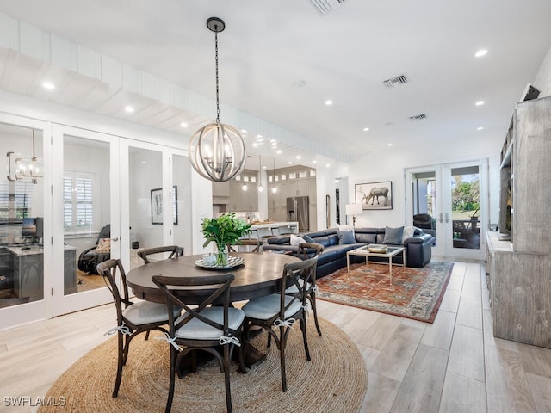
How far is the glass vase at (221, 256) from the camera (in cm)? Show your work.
Endpoints: (222, 245), (222, 266)
Physical span ≈ 18.7 cm
Span in pixels = 266 - 245 = 21 px
Focal length ≈ 260 px
Distance = focal length * physical span / span in pixels = 260 * 18.7 / 21 = 231.5 cm
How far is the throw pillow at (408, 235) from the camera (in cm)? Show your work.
Endpoints: (408, 226), (403, 244)
Physical span ≈ 41.5 cm
Span in pixels = sqrt((408 - 403)^2 + (244 - 226)^2) = 19 px
Distance = focal length * physical span / span in pixels = 260 * 41.5 / 19 = 567.9 cm
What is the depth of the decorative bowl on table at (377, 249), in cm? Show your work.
Endpoints: (367, 248), (387, 249)
Physical span ≈ 37.7 cm
Span in pixels = sqrt((387 - 367)^2 + (249 - 248)^2) = 20 px
Distance = focal length * physical span / span in pixels = 260 * 37.7 / 20 = 490.1 cm
